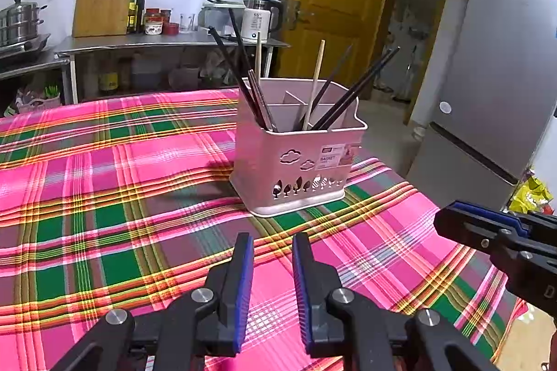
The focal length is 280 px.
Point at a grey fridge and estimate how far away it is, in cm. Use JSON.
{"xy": [499, 115], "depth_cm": 82.4}
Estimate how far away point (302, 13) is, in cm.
147.8
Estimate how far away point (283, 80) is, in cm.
35.8
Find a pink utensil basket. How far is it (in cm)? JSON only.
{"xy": [284, 171], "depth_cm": 31.6}
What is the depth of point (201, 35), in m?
1.418
